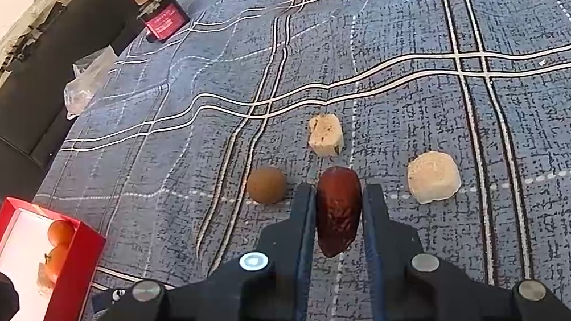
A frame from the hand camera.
Q: A vertical line sweeps across the photo from left to right. Which does it reach last, the white chunk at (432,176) or the dark jar?
A: the white chunk
Q: If the dark jar and the white chunk were packed in a box in reverse order from how the photo shows them, which side would the dark jar be on, left or right?
A: right
Q: With depth measured from the camera, does `depth(the dark jar) < depth(the white chunk)` hold?
A: no
Q: In a coordinate system for this image where y increases upward, would the white chunk get a higher y value than the dark jar?
A: no
Q: If a torch held at the camera lights two identical objects, which ends up lit more weakly, the dark jar or the white chunk?
A: the dark jar
